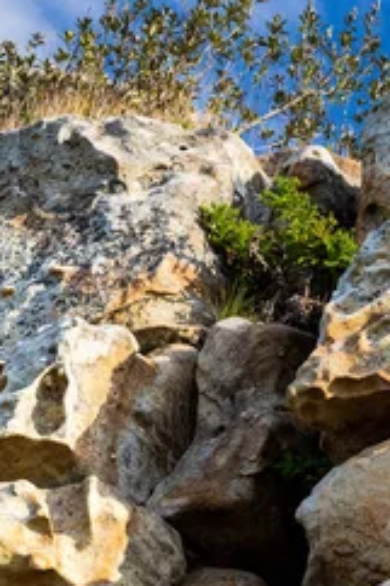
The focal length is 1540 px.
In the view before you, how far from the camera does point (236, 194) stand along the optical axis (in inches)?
365

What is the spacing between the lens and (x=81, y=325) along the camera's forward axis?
7.69 meters

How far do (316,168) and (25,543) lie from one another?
3783mm

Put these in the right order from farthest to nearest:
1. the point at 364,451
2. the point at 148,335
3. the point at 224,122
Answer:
the point at 224,122
the point at 148,335
the point at 364,451

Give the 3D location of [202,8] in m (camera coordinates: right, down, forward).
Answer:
(0.07, -2.61, 14.11)

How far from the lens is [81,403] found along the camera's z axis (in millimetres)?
7333

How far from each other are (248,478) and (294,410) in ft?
1.46

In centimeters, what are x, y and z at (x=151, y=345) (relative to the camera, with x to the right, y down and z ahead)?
(-23, 27, 817)

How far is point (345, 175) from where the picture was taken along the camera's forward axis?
9.73m

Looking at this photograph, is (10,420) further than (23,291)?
No

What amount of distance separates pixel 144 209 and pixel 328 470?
2327mm

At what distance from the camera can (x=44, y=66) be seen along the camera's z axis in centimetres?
1260

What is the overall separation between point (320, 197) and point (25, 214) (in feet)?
5.91

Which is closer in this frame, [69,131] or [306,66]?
[69,131]

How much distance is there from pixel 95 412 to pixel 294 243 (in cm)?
190

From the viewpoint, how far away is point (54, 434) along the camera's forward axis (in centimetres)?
718

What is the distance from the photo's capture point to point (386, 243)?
303 inches

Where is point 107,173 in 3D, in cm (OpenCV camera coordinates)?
(-52, -72, 923)

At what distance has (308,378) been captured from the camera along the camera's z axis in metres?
6.89

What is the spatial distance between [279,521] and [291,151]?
3.94 m

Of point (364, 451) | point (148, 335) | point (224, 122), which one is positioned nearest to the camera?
point (364, 451)

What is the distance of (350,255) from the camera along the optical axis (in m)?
8.65

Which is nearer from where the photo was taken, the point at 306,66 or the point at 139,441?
the point at 139,441
